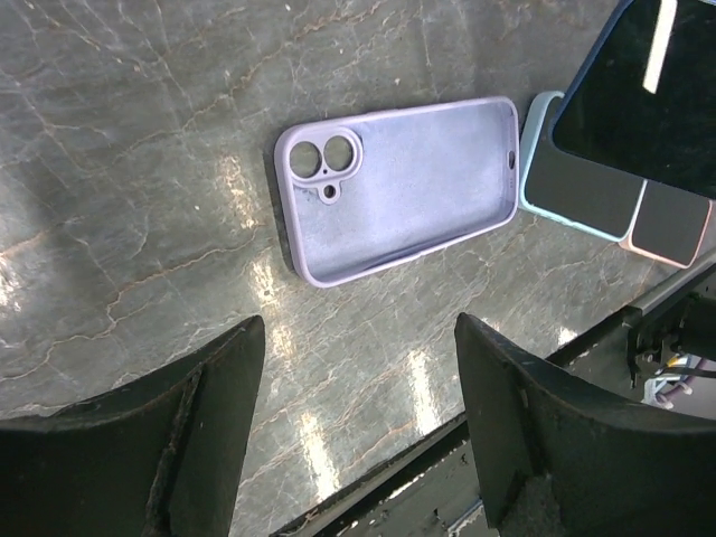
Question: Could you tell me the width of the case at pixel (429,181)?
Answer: 3.0 inches.

